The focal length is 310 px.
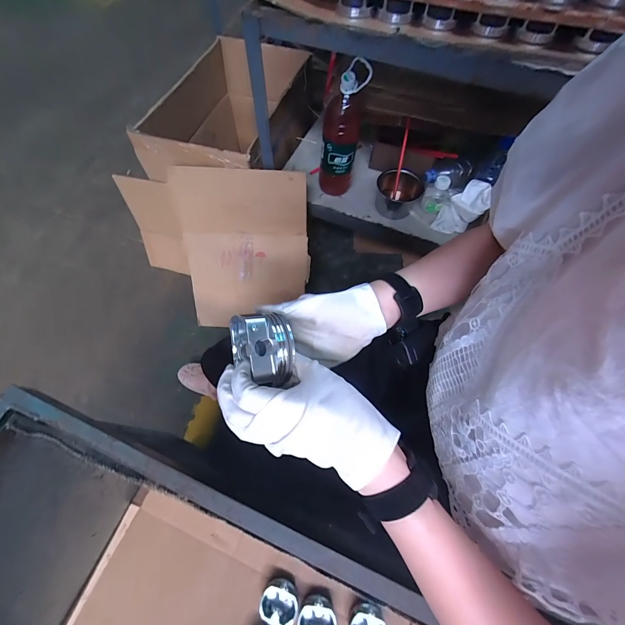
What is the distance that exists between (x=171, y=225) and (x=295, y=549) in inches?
35.67

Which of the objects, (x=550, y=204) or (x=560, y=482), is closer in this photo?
(x=560, y=482)

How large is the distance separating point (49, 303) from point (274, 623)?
4.444ft

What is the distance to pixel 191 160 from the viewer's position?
854 millimetres

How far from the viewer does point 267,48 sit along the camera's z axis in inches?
37.89

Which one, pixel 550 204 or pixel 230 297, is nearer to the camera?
pixel 550 204

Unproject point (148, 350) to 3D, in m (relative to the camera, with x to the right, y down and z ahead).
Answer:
(-0.580, 0.133, 1.077)

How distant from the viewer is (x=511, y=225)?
28.6cm

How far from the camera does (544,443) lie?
0.200 meters

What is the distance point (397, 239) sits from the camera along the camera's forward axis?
98.3cm

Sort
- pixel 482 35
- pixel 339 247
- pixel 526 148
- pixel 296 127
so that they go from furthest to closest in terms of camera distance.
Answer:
pixel 339 247 → pixel 296 127 → pixel 482 35 → pixel 526 148

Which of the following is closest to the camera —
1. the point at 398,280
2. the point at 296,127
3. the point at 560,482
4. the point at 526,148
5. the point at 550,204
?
the point at 560,482

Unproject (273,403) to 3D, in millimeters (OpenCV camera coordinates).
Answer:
(-31, 74, 246)

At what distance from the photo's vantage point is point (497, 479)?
23.9 centimetres

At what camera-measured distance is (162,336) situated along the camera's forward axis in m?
1.123

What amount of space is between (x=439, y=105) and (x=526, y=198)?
2.345 ft

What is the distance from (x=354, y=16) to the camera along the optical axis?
0.546 m

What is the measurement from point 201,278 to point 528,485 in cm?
101.4

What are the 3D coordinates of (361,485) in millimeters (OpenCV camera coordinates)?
(40, 141, 249)

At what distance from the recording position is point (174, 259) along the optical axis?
1.227 meters

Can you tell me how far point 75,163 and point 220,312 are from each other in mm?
1101

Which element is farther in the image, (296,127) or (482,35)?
(296,127)

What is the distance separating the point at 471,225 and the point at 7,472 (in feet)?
3.608
